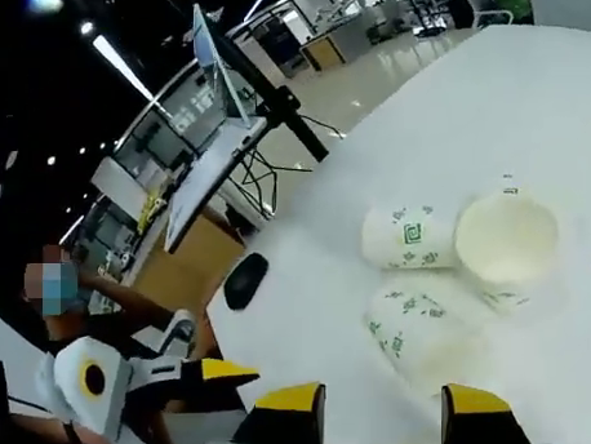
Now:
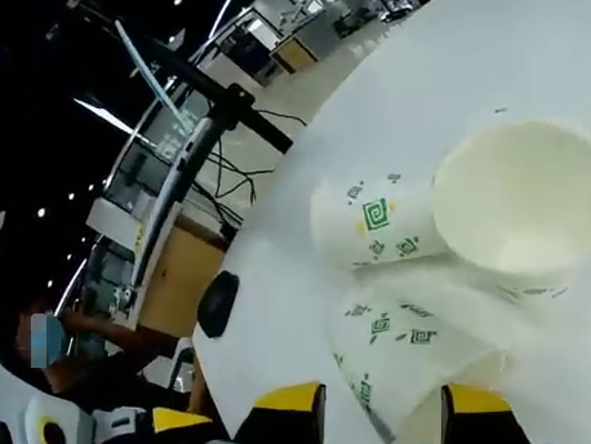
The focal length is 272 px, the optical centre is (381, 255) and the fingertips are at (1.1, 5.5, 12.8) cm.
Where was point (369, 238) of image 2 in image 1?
[405, 248]
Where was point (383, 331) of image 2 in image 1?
[412, 308]
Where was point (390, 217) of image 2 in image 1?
[422, 237]
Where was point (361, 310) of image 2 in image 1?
[396, 295]
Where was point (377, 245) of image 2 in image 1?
[409, 254]
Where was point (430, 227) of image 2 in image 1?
[449, 248]
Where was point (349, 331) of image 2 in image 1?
[387, 307]
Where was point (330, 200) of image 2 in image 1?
[379, 217]
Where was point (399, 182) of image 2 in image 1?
[431, 214]
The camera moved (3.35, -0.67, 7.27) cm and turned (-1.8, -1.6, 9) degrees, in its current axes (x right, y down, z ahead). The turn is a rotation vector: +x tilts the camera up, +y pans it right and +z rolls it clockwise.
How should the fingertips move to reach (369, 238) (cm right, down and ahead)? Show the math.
In image 1: (405, 248)
Lens distortion: small
Without the rotation = (405, 248) rotated by (1.8, 1.6, -9) degrees = (411, 235)
Parallax in x = 411 - 369 = 42 px
Pixels from centre = 411 - 381 = 30 px
Depth = (focal length · move right - pixels from centre · move ahead) / parallax = (272 · 3.35 - 30 · 7.27) / 42 = (911.2 - 218.1) / 42 = 693.1 / 42 = 16.5 cm
Right of the camera = (x - centre x) · depth / focal length = (369 - 381) · 16.5 / 272 = -0.7 cm
Down from the camera = (y - centre y) · depth / focal length = (238 - 255) · 16.5 / 272 = -1.0 cm
Offset = (right, down, depth) - fingertips = (-0.7, -1.0, 16.5) - (1.1, 5.5, 12.8) = (-1.8, -6.5, 3.7) cm
If I closed now, would that point be between the fingertips? no
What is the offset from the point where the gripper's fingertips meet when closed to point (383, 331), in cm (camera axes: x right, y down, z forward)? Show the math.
In image 1: (412, 308)
Lens distortion: small
Without the rotation = (412, 308) rotated by (1.8, 1.6, -9) degrees = (427, 293)
Parallax in x = 427 - 383 = 44 px
Pixels from centre = 427 - 381 = 46 px
Depth = (focal length · move right - pixels from centre · move ahead) / parallax = (272 · 3.35 - 46 · 7.27) / 44 = (911.2 - 334.42) / 44 = 576.78 / 44 = 13.1 cm
Right of the camera = (x - centre x) · depth / focal length = (383 - 381) · 13.1 / 272 = 0.1 cm
Down from the camera = (y - centre y) · depth / focal length = (331 - 255) · 13.1 / 272 = 3.7 cm
Offset = (right, down, depth) - fingertips = (0.1, 3.7, 13.1) - (1.1, 5.5, 12.8) = (-1.0, -1.8, 0.3) cm
If I closed now, would that point be between the fingertips? maybe
